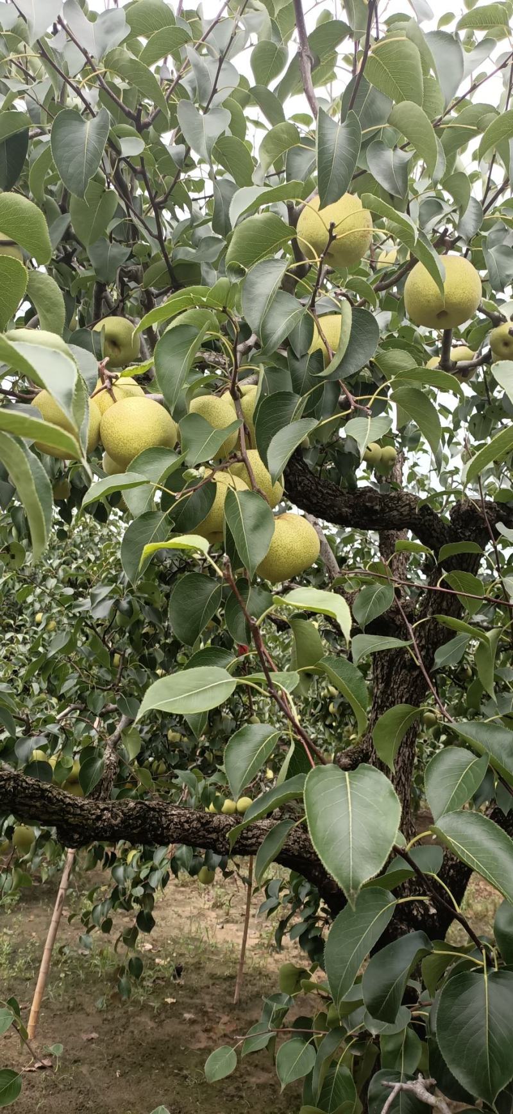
* **the thin twig seen at (244, 931) camera range:** 291.8 centimetres
* **the yellow pear seen at (452, 300) camera distance:** 103.5 centimetres
* **the thick tree limb seen at (363, 506) depth (from camera):** 148.9 centimetres
* **farther from camera (point (506, 744) vs point (50, 309)):** point (506, 744)
* **point (457, 283) distance from lens:** 103.6 centimetres
* **point (255, 231) depth value:** 83.5 centimetres
* **3D distance between the thin twig seen at (244, 931) and the yellow pear seen at (452, 300):** 237.3 centimetres
